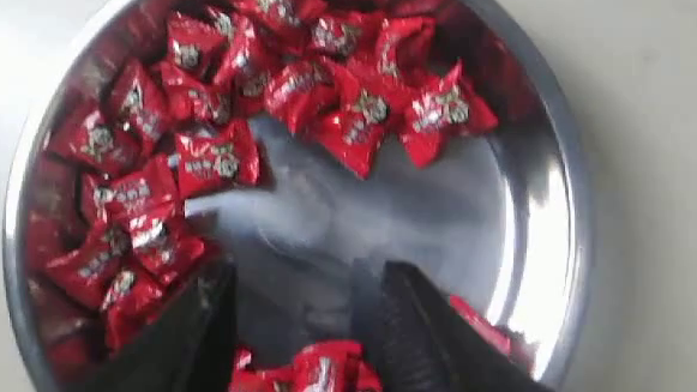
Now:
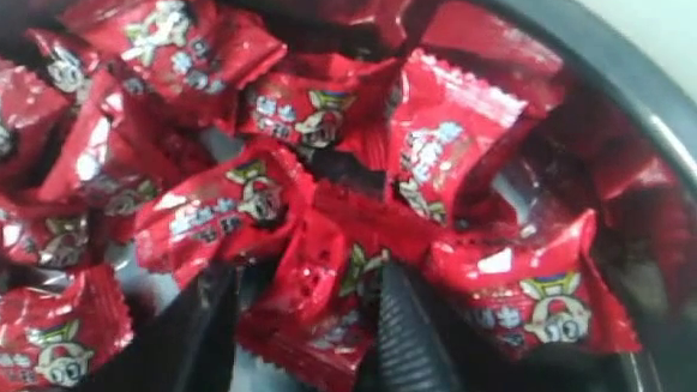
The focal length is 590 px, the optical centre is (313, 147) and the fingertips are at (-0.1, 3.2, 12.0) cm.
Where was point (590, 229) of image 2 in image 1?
[462, 67]
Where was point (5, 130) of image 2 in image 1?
[197, 52]
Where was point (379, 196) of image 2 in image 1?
[373, 75]
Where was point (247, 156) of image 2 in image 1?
[311, 59]
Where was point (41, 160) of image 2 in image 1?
[210, 69]
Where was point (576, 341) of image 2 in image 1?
[465, 120]
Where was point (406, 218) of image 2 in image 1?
[384, 79]
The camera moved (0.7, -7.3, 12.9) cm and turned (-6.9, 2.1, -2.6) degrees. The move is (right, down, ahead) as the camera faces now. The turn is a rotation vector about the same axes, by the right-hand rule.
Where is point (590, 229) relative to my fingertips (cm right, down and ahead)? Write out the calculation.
In image 1: (462, 67)
Lens distortion: small
With the camera's turn undone = (462, 67) rotated by (6.9, -2.1, 2.6) degrees = (447, 1)
Parallax in y = 1 - 229 = -228 px
Pixels from centre = 1 - 147 = -146 px
Depth = (focal length * move down - pixels from centre * move ahead) / parallax = (590 * (-7.3) - (-146) * 12.9) / (-228) = (-4307 - (-1883.4)) / (-228) = -2423.6 / (-228) = 10.6 cm
Right of the camera = (x - centre x) * depth / focal length = (590 - 313) * 10.6 / 590 = 5.0 cm
Down from the camera = (y - centre y) * depth / focal length = (229 - 147) * 10.6 / 590 = 1.5 cm
From the fingertips = (right, down, depth) - fingertips = (5.0, 1.5, 10.6) - (-0.1, 3.2, 12.0) = (5.1, -1.7, -1.4) cm
Between the fingers? no
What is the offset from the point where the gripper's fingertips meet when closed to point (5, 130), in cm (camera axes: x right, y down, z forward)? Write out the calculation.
In image 1: (197, 52)
Lens distortion: small
With the camera's turn undone = (197, 52) rotated by (6.9, -2.1, 2.6) degrees = (177, -30)
Parallax in x = 177 - 5 = 172 px
Pixels from centre = 177 - 313 = -136 px
Depth = (focal length * move right - pixels from centre * move ahead) / parallax = (590 * 0.7 - (-136) * 12.9) / 172 = (413 - (-1754.4)) / 172 = 2167.4 / 172 = 12.6 cm
Right of the camera = (x - centre x) * depth / focal length = (5 - 313) * 12.6 / 590 = -6.6 cm
Down from the camera = (y - centre y) * depth / focal length = (130 - 147) * 12.6 / 590 = -0.4 cm
From the fingertips = (right, down, depth) - fingertips = (-6.6, -0.4, 12.6) - (-0.1, 3.2, 12.0) = (-6.5, -3.6, 0.6) cm
Between the fingers? no
